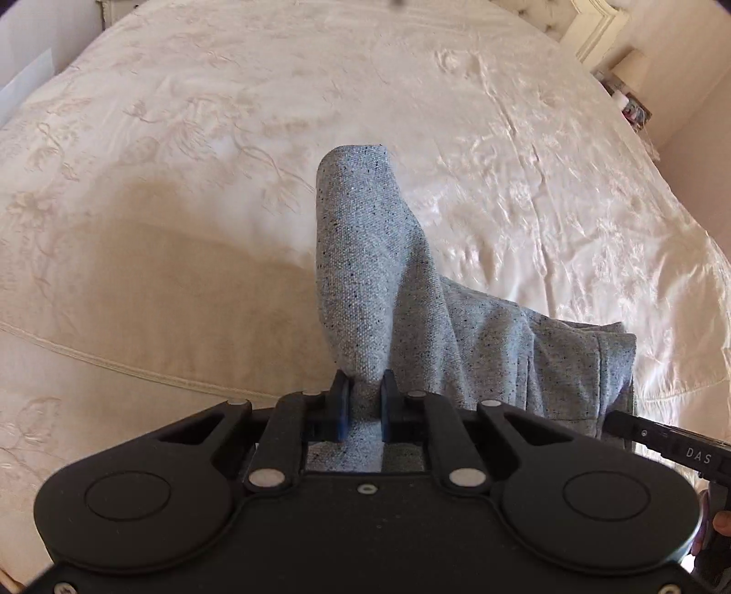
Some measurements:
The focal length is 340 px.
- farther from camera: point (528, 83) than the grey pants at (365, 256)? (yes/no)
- Yes
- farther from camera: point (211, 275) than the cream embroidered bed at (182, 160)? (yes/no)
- No
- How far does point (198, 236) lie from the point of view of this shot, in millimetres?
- 268 millimetres
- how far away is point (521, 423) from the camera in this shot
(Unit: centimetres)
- 8.6 centimetres
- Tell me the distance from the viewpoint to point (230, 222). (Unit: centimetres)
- 28.4 centimetres
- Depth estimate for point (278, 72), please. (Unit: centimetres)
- 42.0 centimetres
